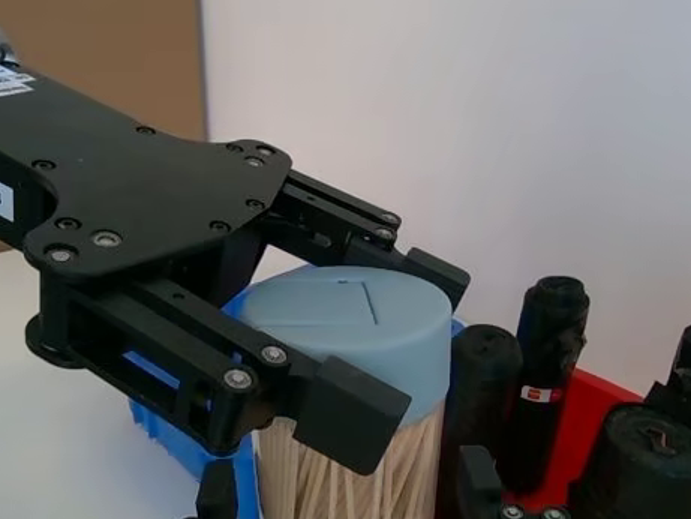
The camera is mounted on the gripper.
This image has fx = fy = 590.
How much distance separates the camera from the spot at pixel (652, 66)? 43.9 centimeters
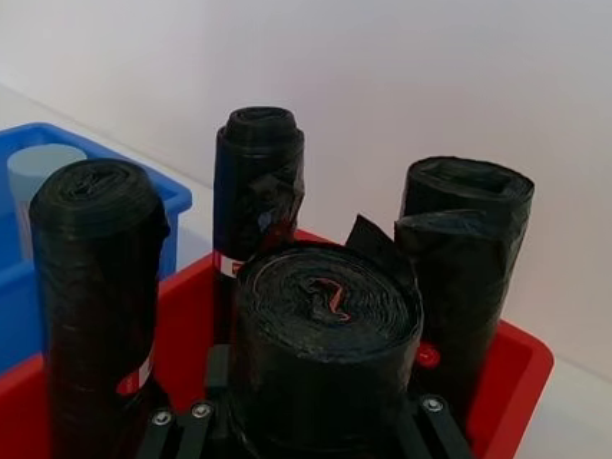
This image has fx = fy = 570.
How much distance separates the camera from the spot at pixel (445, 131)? 36.7 centimeters
